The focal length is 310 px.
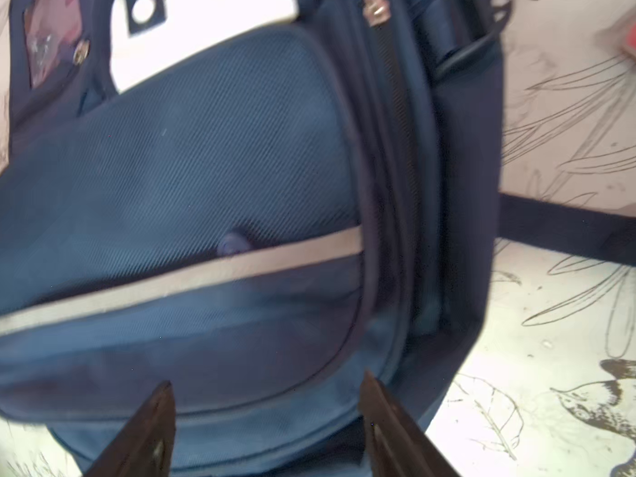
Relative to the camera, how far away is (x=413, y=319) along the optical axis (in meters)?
0.139

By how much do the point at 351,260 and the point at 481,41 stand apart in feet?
0.344

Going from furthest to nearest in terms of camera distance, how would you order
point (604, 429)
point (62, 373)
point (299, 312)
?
1. point (604, 429)
2. point (62, 373)
3. point (299, 312)

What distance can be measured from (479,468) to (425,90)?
19.8 centimetres

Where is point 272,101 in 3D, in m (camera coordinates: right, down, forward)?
(-0.020, -0.055, 0.127)

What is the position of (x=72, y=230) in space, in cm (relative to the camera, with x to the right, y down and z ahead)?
(-14.3, -0.4, 15.8)

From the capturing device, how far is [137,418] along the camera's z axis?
0.073 metres

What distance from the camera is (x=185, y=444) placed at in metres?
0.135

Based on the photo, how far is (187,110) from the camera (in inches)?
5.50

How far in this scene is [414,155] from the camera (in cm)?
14.1

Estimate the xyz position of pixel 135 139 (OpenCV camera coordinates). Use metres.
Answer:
(-0.097, -0.049, 0.148)

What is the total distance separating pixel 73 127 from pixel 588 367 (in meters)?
0.314

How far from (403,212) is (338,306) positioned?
0.046m

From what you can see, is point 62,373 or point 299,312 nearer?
point 299,312

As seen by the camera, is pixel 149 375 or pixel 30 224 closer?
pixel 149 375

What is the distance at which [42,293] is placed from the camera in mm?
158

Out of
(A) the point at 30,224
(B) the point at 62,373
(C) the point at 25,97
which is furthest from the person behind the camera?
(C) the point at 25,97

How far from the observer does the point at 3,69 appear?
314 mm

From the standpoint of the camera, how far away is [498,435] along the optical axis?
0.198 metres

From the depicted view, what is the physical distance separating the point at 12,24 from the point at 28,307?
261mm

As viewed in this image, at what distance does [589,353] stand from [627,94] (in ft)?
0.413

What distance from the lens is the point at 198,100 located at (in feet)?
0.454

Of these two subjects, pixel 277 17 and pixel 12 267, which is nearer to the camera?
pixel 277 17
